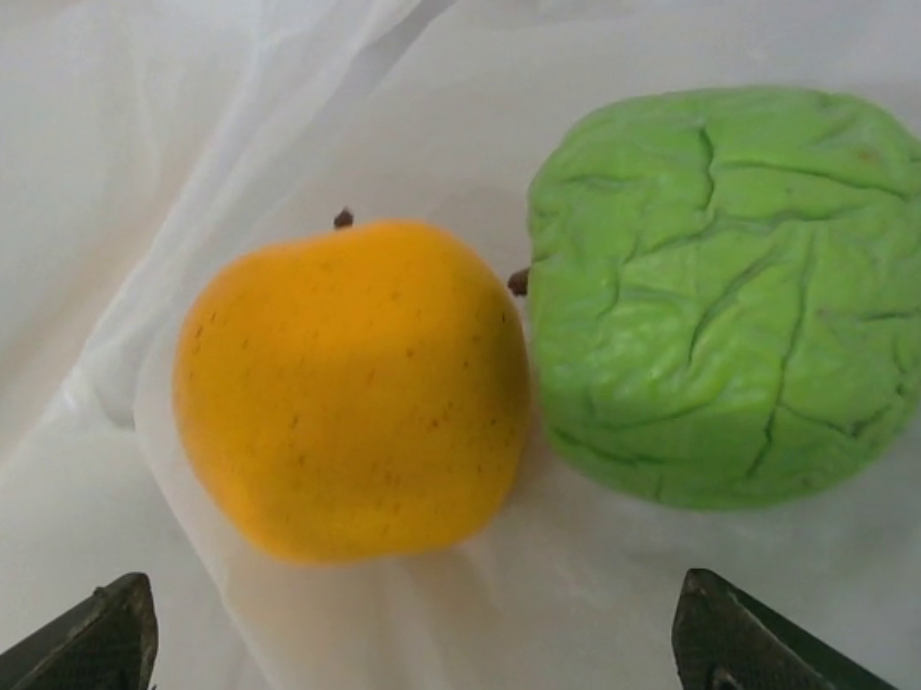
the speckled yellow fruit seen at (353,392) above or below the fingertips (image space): above
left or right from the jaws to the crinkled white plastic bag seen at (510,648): right
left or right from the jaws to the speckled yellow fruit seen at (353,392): left
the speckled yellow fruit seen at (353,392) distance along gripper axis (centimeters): 3.7
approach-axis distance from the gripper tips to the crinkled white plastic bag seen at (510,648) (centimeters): 3.5
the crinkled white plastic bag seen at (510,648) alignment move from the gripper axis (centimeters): 2.2 right; 4.8 down
